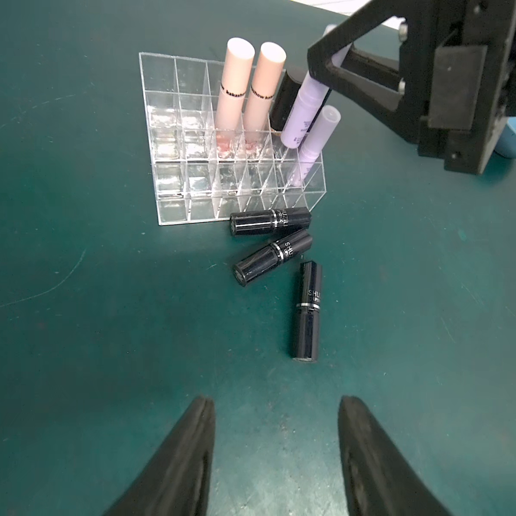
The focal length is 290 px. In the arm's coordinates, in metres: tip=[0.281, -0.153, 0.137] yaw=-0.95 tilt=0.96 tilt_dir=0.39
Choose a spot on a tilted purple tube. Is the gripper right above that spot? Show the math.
Tilted purple tube: at (300, 106)
Going straight down, the gripper lands at: (221, 405)
Gap right in the picture ≈ 0.024 m
Gap up in the picture ≈ 0.171 m
Picture right, in the arm's axes = (cos(yaw), sin(yaw)) = (cos(-0.95), sin(-0.95)) = (0.582, -0.813)
Picture up, in the arm's axes = (-sin(yaw), cos(yaw)) = (0.813, 0.582)
Move = gap right × picture right + gap up × picture up = 0.024 × (0.582, -0.813) + 0.171 × (0.813, 0.582) = (0.153, 0.080) m
Target = tip + move = (0.281, -0.153) + (0.153, 0.080) = (0.434, -0.073) m
Distance to move = √(0.153² + 0.080²) = 0.173 m
Lined up (within 0.02 m)? 0.173 ≥ 0.02, so no
